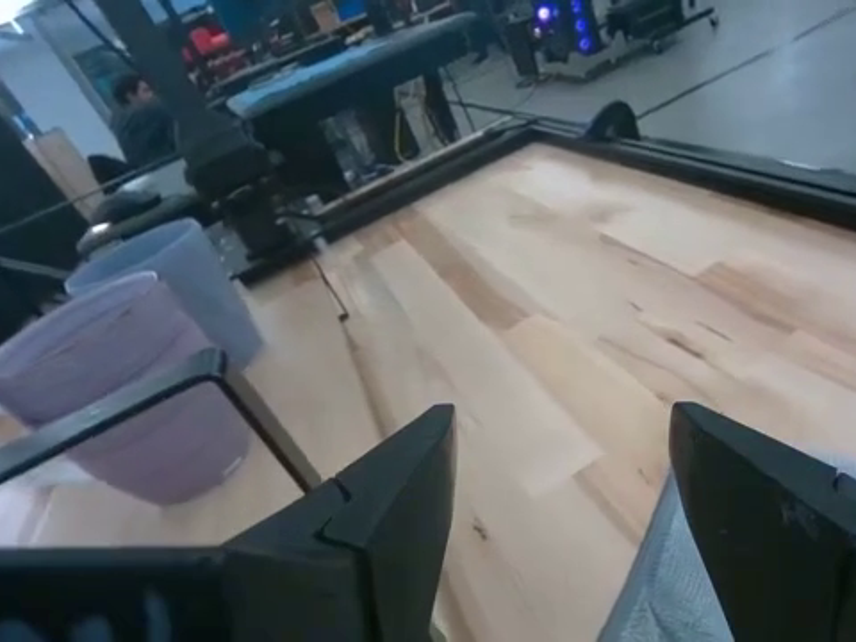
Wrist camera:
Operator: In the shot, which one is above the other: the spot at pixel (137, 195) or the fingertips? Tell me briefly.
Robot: In the shot, the spot at pixel (137, 195) is above the fingertips.
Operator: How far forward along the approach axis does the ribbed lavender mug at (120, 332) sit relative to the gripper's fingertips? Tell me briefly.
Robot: Looks like 5.7 in.
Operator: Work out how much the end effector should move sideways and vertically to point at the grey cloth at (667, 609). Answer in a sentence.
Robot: Slide 1.9 in to the right and 4.6 in down.
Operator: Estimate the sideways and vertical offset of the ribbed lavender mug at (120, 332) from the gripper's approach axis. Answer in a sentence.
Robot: The alignment correction needed for the ribbed lavender mug at (120, 332) in the tool frame is 7.3 in to the left and 1.6 in down.
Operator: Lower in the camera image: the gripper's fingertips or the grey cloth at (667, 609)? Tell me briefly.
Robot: The grey cloth at (667, 609) is lower in the camera image.
